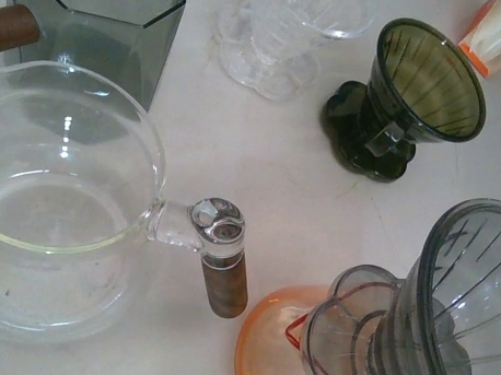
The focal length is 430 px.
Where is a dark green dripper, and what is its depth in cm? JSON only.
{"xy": [421, 95], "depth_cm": 36.3}
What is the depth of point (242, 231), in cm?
17.5
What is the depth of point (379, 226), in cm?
35.9
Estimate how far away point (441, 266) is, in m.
0.179
